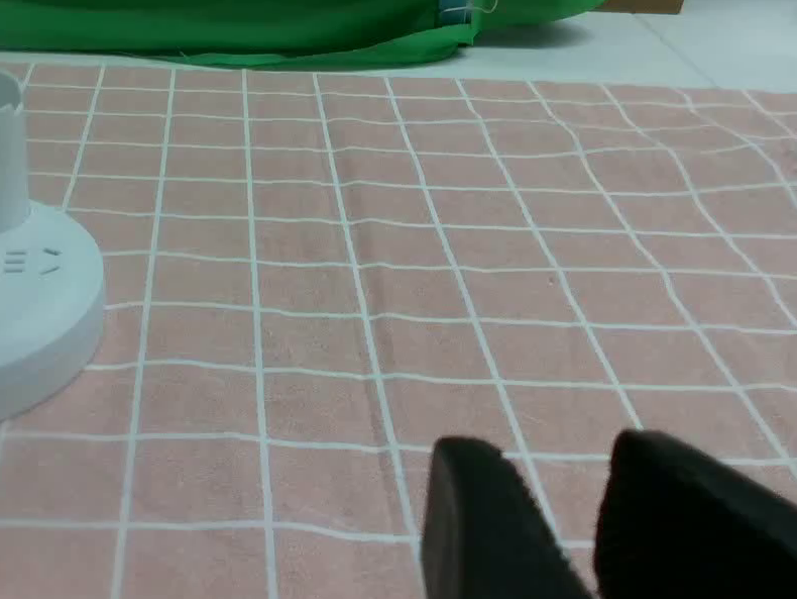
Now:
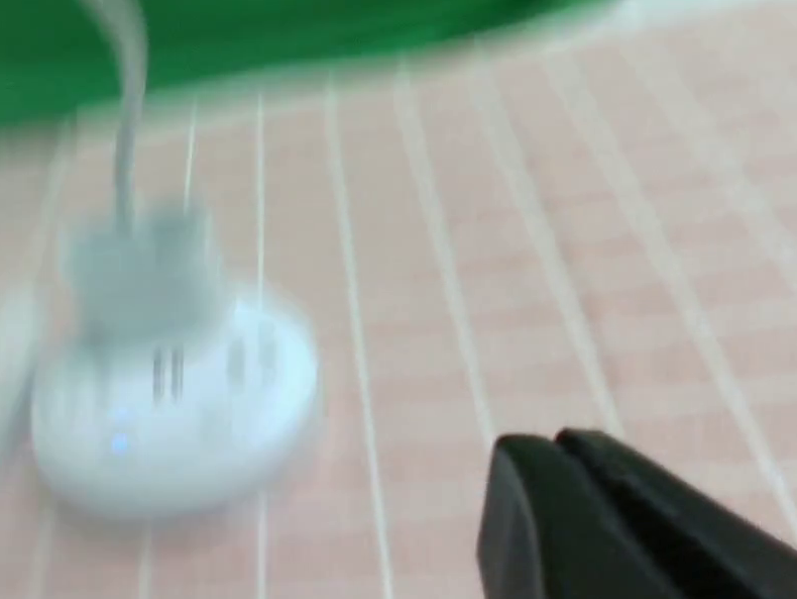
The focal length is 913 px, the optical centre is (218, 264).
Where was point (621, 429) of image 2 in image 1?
[388, 393]
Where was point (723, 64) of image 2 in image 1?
[532, 124]
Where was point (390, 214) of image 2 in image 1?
[205, 185]
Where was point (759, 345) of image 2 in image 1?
[531, 336]
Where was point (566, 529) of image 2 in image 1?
on the gripper
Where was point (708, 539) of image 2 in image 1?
on the gripper
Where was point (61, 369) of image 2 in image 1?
out of view
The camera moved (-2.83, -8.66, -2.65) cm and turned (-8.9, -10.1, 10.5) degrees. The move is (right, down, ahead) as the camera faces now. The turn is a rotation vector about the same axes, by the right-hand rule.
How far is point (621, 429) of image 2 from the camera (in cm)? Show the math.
In image 1: (388, 393)
Lens distortion: small
Corrected for the turn = (388, 393) rotated by (8.9, 10.1, -10.5) degrees = (568, 204)
Parallax in y = 204 - 429 = -225 px
Pixels from centre = 204 - 264 = -60 px
Depth = (focal length · move down - pixels from centre · move ahead) / parallax = (913 · (-8.66) - (-60) · (-2.65)) / (-225) = (-7906.58 - 159) / (-225) = -8065.58 / (-225) = 35.8 cm
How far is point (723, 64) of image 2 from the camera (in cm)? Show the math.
In image 1: (532, 124)
Lens distortion: small
Corrected for the turn = (532, 124) rotated by (8.9, 10.1, -10.5) degrees = (694, -122)
Parallax in y = -122 - 64 = -186 px
Pixels from centre = -122 - 264 = -386 px
Depth = (focal length · move down - pixels from centre · move ahead) / parallax = (913 · (-8.66) - (-386) · (-2.65)) / (-186) = (-7906.58 - 1022.9) / (-186) = -8929.48 / (-186) = 48.0 cm
